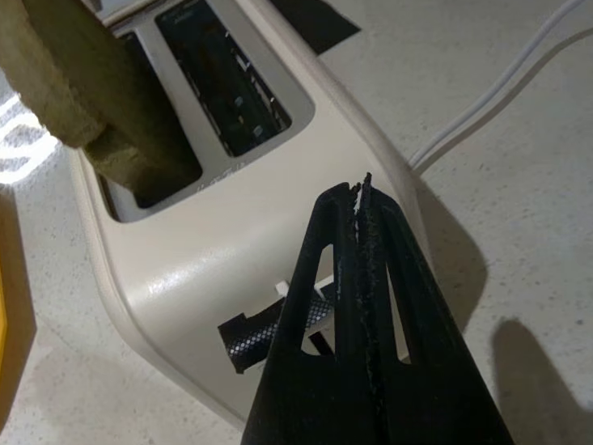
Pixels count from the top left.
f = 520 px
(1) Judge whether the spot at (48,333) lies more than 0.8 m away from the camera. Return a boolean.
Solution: False
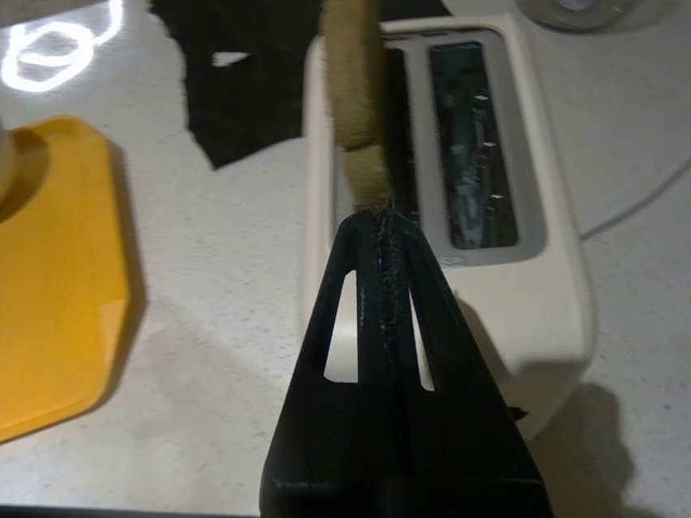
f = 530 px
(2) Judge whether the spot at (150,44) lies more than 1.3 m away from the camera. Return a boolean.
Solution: False
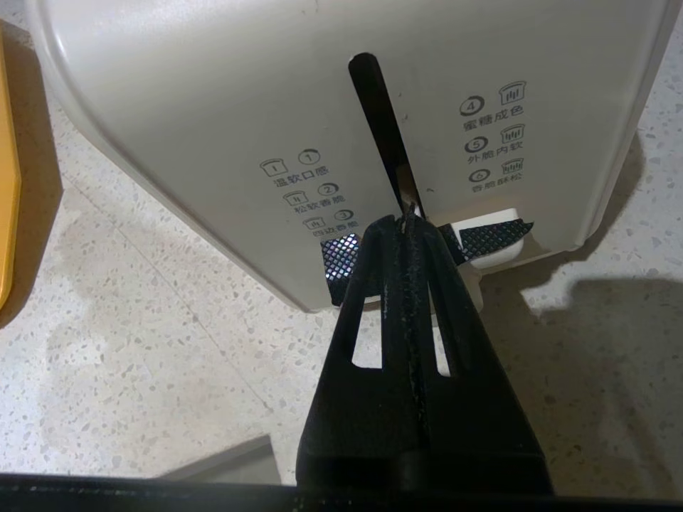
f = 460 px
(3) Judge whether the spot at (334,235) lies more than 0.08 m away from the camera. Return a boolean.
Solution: True
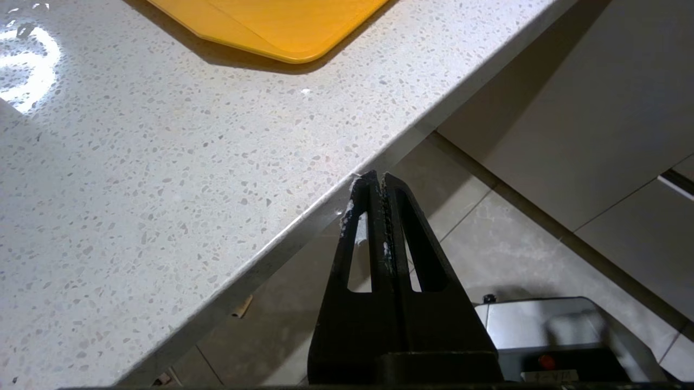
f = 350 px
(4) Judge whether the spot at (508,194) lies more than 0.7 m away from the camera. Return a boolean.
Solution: True
